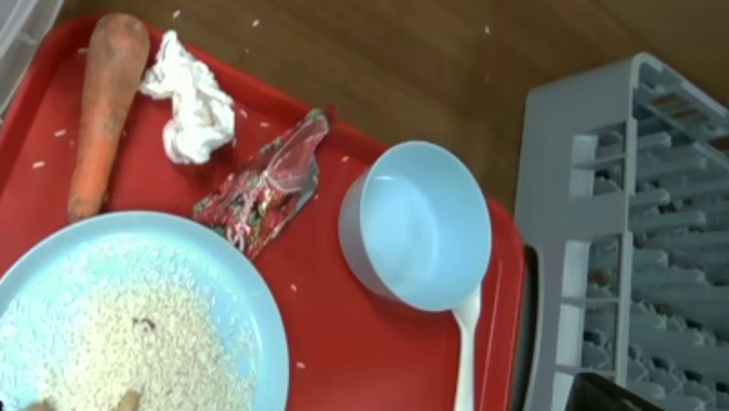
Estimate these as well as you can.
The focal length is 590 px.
<question>Estimate the camera's range to point (471, 342). (in inches)</question>
<answer>Around 18.7 inches.</answer>
<question>More than 57 inches between the camera and point (724, 164)?</question>
<answer>No.</answer>
<question>What is the depth value of point (271, 322) in inches?</question>
<answer>Around 14.7 inches.</answer>
<question>For this image, determine the depth of point (128, 379). (in inches)</question>
<answer>Around 12.6 inches.</answer>
<question>Camera-wise, point (66, 219) or point (333, 19), which is closer?</question>
<answer>Point (66, 219).</answer>
<question>Looking at this photo, what's the depth of point (97, 179) in inches?</question>
<answer>Around 12.8 inches.</answer>
